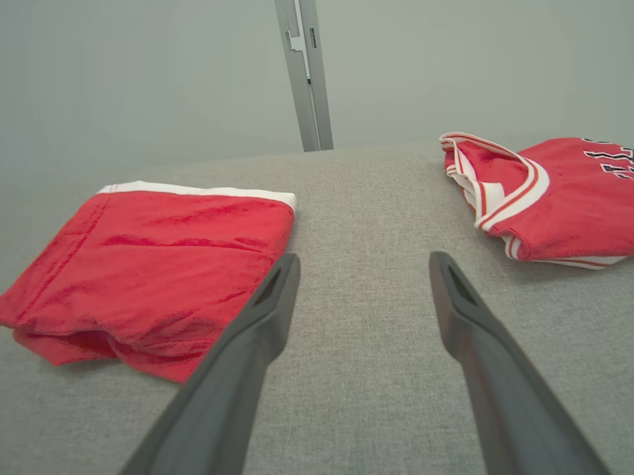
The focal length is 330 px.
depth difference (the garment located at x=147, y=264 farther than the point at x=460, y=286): 5.5 inches
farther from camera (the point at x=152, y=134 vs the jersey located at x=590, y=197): The point at x=152, y=134
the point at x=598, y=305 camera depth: 7.7 inches
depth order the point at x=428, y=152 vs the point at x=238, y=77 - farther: The point at x=238, y=77
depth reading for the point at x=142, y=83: 26.4 inches
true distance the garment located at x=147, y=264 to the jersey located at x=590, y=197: 13.0 inches
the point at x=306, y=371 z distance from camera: 7.7 inches
